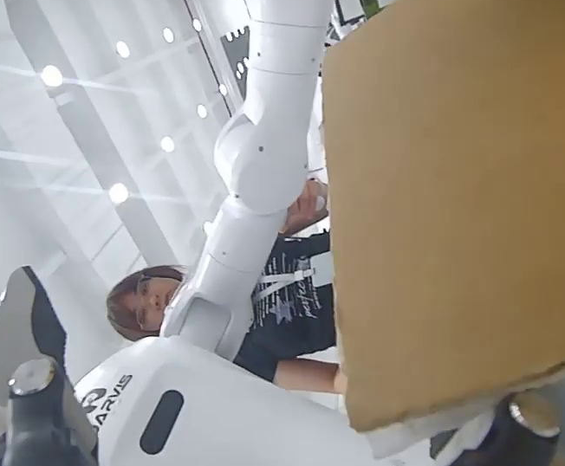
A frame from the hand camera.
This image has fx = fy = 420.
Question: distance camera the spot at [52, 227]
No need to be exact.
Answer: 14 feet

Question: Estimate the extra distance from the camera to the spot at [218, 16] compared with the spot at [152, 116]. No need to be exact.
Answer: 4 feet

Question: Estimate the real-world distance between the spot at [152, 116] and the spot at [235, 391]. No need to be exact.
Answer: 19 feet

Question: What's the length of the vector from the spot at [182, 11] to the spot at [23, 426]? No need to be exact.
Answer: 25 feet

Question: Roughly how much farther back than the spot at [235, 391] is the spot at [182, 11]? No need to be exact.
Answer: 21 feet

